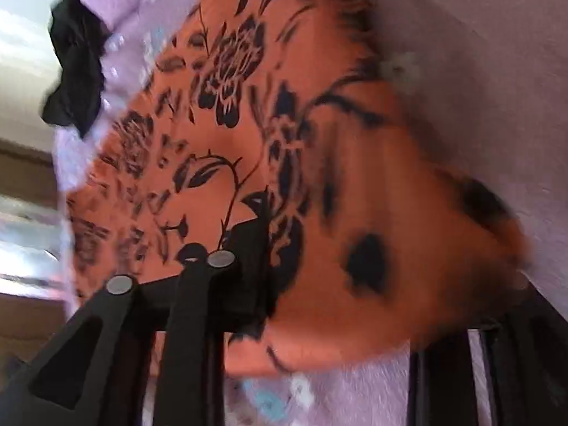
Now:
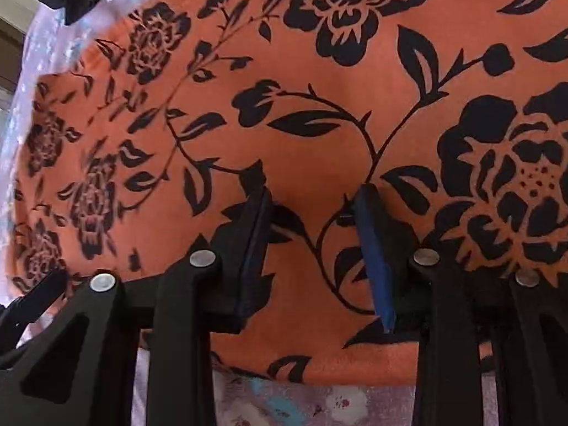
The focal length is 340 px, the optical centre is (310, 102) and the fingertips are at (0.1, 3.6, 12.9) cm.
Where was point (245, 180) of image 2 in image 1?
[180, 232]
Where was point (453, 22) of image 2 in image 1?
[274, 68]
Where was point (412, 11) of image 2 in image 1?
[258, 68]
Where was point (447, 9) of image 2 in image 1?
[272, 57]
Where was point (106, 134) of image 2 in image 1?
[121, 226]
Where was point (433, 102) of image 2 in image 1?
[268, 136]
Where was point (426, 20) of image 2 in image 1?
[262, 73]
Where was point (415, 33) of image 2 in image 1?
[257, 87]
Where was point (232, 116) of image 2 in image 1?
[172, 188]
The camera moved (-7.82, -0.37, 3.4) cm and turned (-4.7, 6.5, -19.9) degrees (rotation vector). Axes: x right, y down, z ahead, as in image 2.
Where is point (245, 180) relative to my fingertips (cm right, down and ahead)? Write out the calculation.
Same point in image 1: (180, 232)
Lens distortion: too large to triangulate
Depth ≈ 14.0 cm
Right of the camera ≈ -2.8 cm
Down from the camera ≈ 3.3 cm
From the fingertips = (right, down, depth) - fingertips = (-2.8, 3.3, 14.0) - (0.1, 3.6, 12.9) = (-2.9, -0.3, 1.1) cm
Between the fingers? maybe
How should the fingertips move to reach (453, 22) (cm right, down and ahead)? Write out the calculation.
Same point in image 1: (274, 68)
Lens distortion: large, but it mostly cancels out here
Without the rotation = (274, 68) rotated by (4.7, -6.5, 19.9) degrees = (254, 22)
Shift in x = 254 - 453 = -199 px
Pixels from centre = 254 - 310 = -56 px
Depth = (focal length * move right - pixels from centre * move ahead) / shift = (340 * (-7.82) - (-56) * 3.4) / (-199) = (-2658.8 - (-190.4)) / (-199) = -2468.4 / (-199) = 12.4 cm
Right of the camera ≈ 5.7 cm
Down from the camera ≈ -3.2 cm
From the fingertips = (right, down, depth) - fingertips = (5.7, -3.2, 12.4) - (0.1, 3.6, 12.9) = (5.6, -6.8, -0.5) cm
Between the fingers? no
